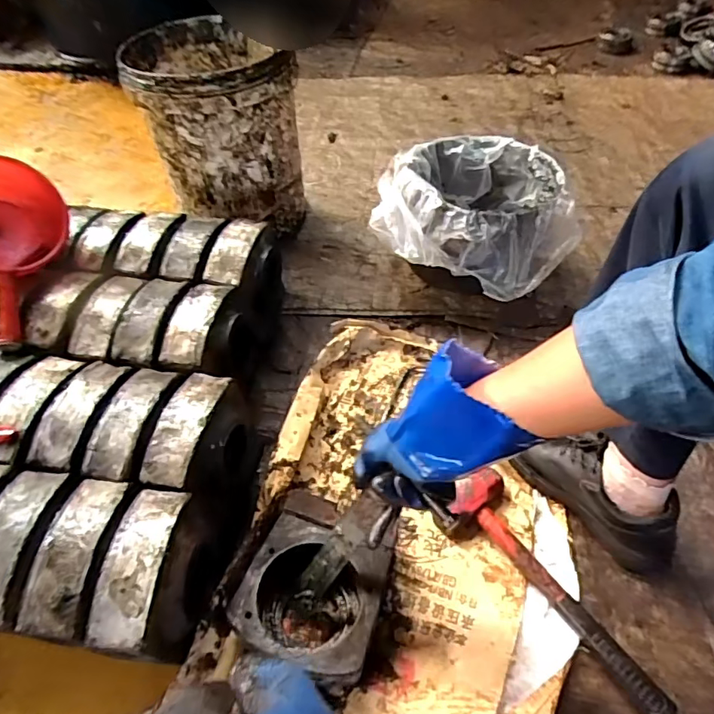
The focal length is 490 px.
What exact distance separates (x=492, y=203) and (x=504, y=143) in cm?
12.9

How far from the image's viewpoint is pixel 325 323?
0.905 metres

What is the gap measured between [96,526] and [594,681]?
590 millimetres

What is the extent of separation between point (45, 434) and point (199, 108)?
55.3 centimetres

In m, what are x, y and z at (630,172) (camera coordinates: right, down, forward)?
(0.610, -0.413, 1.091)

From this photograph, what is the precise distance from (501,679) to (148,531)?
0.421 m

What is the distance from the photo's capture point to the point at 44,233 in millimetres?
791

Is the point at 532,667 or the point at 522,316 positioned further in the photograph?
the point at 522,316

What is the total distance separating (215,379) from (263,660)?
0.442 metres

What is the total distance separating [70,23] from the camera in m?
1.505

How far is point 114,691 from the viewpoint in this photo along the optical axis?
0.584 metres

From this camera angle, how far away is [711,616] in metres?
0.615

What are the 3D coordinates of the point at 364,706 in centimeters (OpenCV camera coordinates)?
(0.8, 38.2, 53.4)

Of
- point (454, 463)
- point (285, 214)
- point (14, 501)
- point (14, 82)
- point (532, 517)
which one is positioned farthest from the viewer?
point (14, 82)

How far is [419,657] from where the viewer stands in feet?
1.857

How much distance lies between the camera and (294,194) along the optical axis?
100.7cm

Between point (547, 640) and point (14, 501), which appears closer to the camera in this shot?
point (14, 501)

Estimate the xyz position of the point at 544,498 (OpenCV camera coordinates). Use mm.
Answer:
(270, 203, 703)

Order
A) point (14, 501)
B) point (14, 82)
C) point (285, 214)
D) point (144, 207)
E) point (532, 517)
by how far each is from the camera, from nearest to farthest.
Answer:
point (14, 501) → point (532, 517) → point (285, 214) → point (144, 207) → point (14, 82)

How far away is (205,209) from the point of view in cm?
95.3

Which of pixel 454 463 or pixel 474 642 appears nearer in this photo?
pixel 454 463

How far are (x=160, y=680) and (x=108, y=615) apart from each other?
199mm

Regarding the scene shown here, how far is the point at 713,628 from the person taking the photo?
603 millimetres
